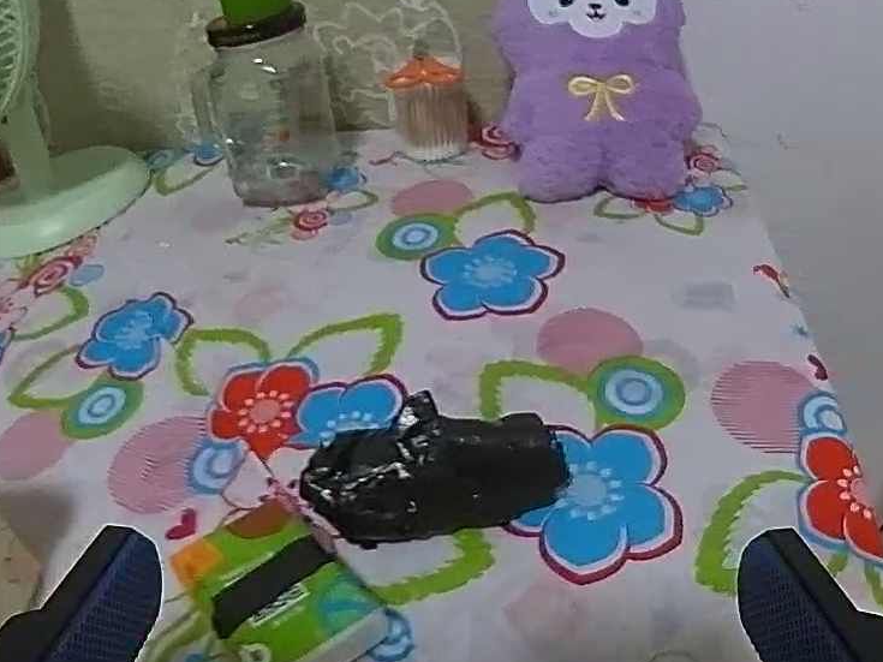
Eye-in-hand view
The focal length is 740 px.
(1) Which vertical edge of the picture, right or left, is furthest from the purple plush bunny?
Solution: left
(2) Would the purple plush bunny be in the half of this photo touching the neighbouring image if the neighbour went on the left?
Solution: no
